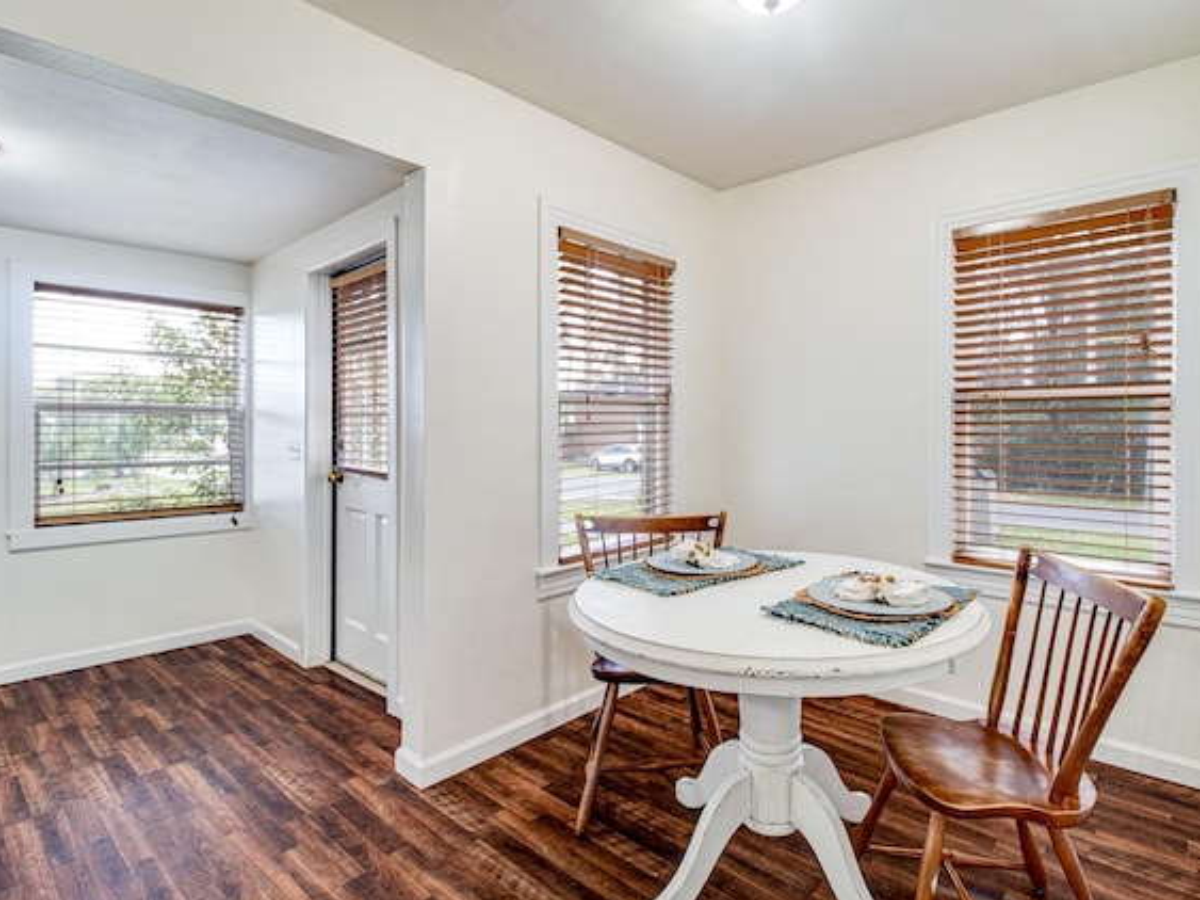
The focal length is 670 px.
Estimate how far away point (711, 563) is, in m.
2.070
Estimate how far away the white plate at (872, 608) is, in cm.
163.2
